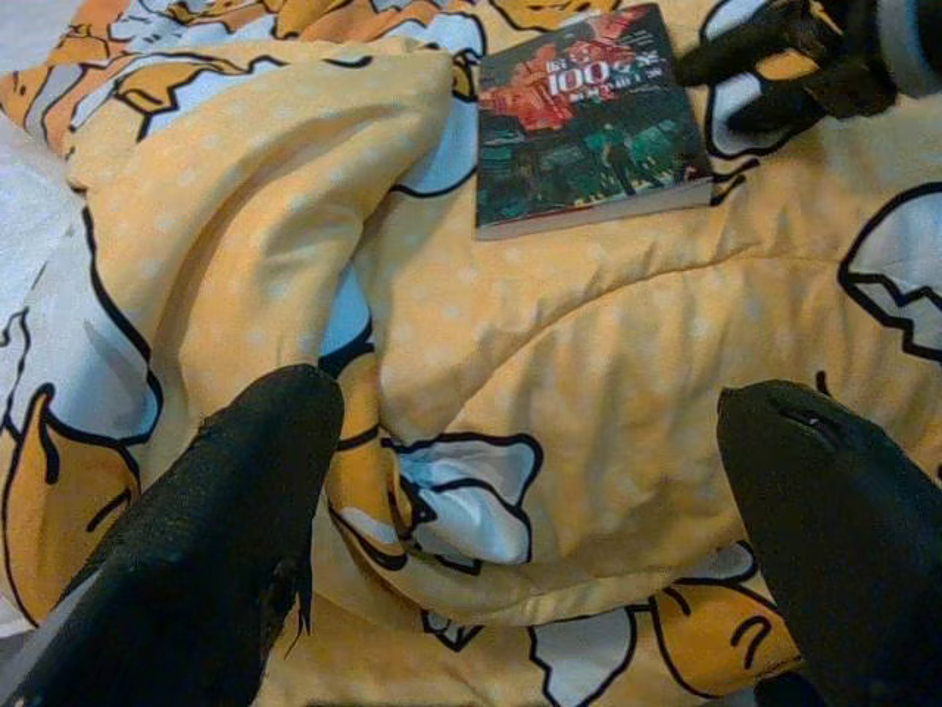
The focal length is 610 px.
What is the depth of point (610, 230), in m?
0.348
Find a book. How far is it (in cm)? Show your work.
Position in the image: (586, 125)
Endpoints: (478, 137), (687, 101)
Size in pixels = √((687 - 478)² + (137 - 101)²) = 212 px
Real size ≈ 13.7 cm
Distance = focal length × real size / size in pixels = 610 × 13.7 / 212 = 39.4 cm
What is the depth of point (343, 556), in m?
0.335
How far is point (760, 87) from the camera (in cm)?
35.6
